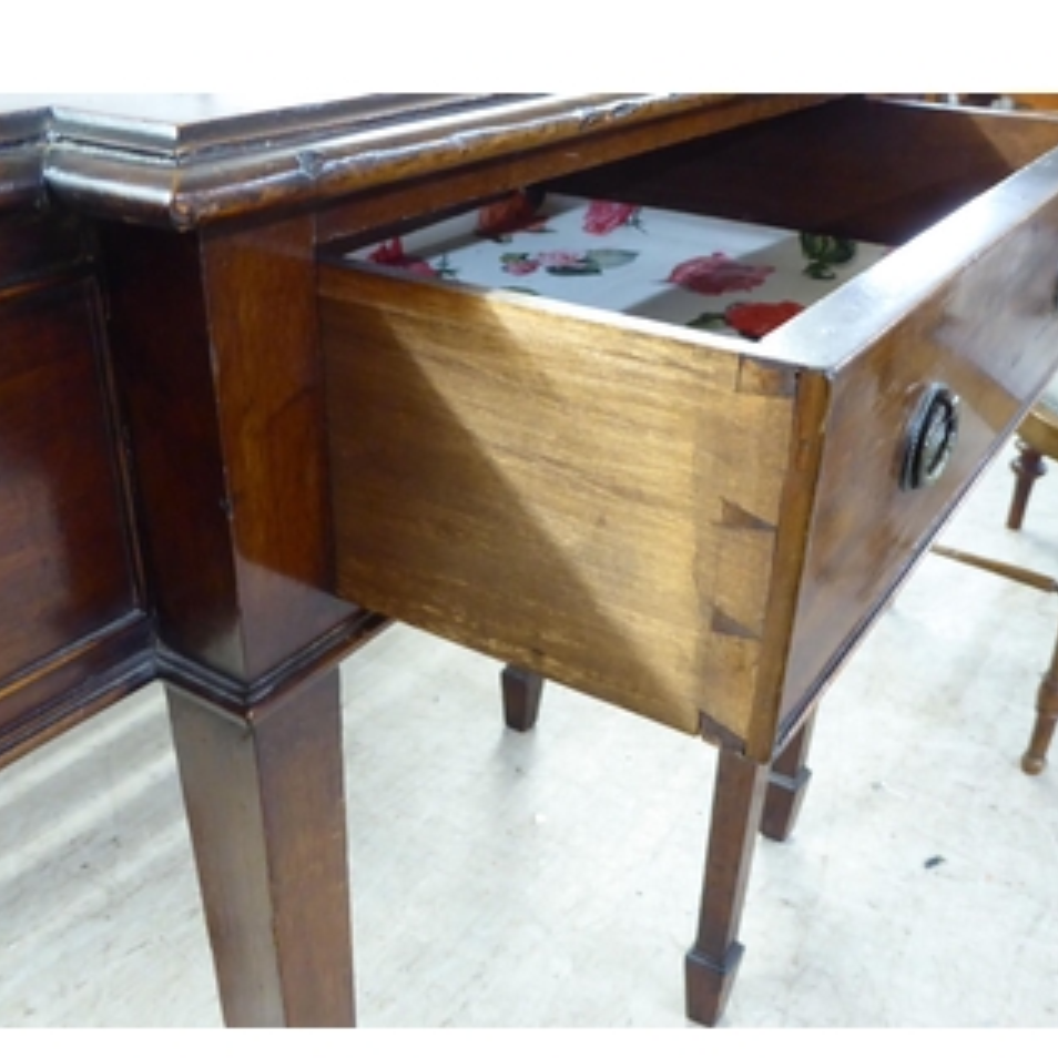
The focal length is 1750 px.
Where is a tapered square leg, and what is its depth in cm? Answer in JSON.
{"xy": [271, 853], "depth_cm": 100.2}
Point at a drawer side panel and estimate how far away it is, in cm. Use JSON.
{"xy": [557, 490], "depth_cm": 85.1}
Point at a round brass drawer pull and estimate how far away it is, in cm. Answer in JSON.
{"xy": [929, 437], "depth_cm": 91.4}
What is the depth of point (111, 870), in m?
1.674
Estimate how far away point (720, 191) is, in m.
1.384
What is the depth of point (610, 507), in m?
0.837
